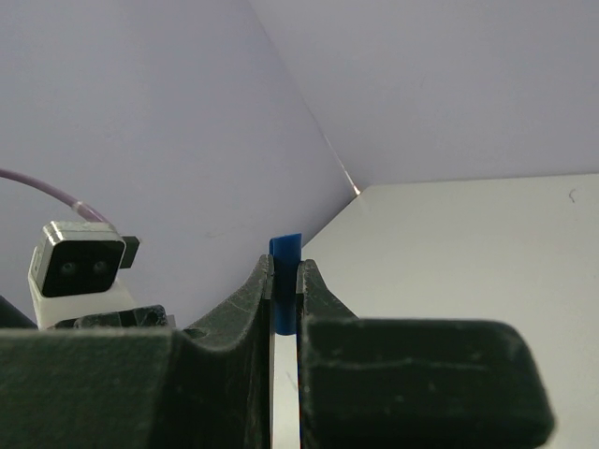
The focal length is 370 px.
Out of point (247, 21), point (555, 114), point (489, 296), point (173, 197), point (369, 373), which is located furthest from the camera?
point (247, 21)

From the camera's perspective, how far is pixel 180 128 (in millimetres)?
739

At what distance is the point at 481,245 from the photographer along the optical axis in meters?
0.548

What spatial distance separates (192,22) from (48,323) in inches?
28.01

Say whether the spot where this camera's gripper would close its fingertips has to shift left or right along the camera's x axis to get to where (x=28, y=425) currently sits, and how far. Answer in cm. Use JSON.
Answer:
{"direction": "left", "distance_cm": 1.9}

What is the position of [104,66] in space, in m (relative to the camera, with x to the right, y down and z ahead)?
(-0.365, -0.280, 0.657)

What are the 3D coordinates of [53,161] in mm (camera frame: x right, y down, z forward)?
(-430, -103, 620)

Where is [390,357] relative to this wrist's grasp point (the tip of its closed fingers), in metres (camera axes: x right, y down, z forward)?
(0.011, -0.004, -0.116)

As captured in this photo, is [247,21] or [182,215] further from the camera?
[247,21]

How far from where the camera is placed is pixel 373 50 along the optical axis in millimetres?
687

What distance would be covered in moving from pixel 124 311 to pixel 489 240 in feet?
1.645

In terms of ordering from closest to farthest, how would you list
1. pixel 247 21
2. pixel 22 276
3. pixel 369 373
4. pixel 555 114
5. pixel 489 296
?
pixel 369 373 < pixel 489 296 < pixel 555 114 < pixel 22 276 < pixel 247 21

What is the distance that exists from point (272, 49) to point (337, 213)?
17.00 inches

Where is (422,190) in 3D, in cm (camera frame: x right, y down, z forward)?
(24.8, -6.7, 78.8)

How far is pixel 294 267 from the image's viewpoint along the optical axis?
0.136 m

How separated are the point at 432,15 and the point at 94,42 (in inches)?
22.86

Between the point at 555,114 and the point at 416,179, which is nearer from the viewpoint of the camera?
the point at 555,114

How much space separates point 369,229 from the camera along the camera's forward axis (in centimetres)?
76.0

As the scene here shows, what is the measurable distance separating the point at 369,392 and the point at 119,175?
74.4 centimetres

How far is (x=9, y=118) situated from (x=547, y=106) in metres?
0.837

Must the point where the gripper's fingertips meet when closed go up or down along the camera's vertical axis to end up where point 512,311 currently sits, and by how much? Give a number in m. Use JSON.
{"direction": "down", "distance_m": 0.088}

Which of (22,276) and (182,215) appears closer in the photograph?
(22,276)

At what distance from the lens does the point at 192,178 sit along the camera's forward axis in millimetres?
757

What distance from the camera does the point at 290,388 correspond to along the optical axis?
0.278ft

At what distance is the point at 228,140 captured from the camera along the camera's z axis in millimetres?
799

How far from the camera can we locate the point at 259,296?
100mm

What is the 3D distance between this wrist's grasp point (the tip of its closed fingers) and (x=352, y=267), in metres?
0.536
